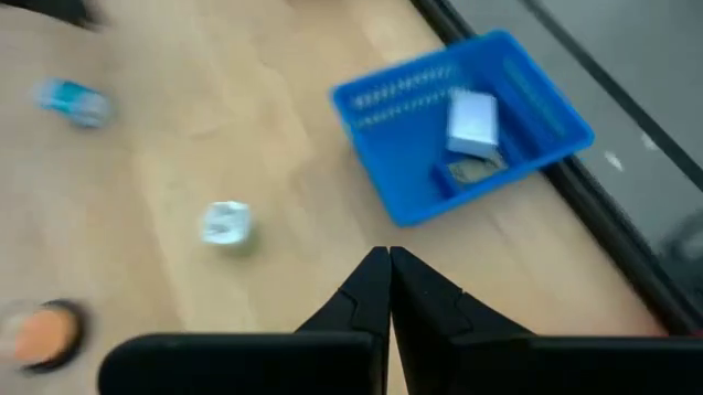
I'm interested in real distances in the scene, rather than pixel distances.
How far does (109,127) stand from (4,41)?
0.501 ft

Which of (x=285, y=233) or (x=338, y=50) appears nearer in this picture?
(x=285, y=233)

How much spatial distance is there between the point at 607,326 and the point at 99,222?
14.94 inches

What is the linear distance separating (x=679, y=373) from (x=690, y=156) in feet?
5.237

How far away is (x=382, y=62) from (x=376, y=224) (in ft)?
0.531

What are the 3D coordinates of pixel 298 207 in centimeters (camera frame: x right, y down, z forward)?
(-4.1, 0.8, 27.6)

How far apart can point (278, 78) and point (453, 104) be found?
15.7 cm

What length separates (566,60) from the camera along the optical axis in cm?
133.4

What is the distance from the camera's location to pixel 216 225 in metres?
0.233

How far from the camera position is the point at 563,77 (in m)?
1.300

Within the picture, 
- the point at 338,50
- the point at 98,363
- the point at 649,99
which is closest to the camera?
the point at 98,363

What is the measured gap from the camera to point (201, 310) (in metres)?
0.245

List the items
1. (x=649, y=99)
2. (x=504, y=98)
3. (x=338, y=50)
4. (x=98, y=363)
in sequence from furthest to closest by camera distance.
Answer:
(x=649, y=99) > (x=338, y=50) > (x=504, y=98) > (x=98, y=363)

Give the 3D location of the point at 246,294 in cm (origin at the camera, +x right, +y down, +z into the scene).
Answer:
(-7.4, 6.8, 25.0)

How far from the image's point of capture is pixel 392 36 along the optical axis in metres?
0.348

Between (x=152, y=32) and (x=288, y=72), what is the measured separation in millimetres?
143

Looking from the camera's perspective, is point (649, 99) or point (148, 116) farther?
point (649, 99)

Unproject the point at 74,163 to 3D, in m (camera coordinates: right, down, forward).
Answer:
(-0.225, -0.027, 0.286)

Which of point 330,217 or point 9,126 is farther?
point 9,126

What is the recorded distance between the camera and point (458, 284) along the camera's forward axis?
0.257 metres

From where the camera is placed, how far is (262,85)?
1.053 ft

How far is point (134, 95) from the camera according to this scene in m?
0.314

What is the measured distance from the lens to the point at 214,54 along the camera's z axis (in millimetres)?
334
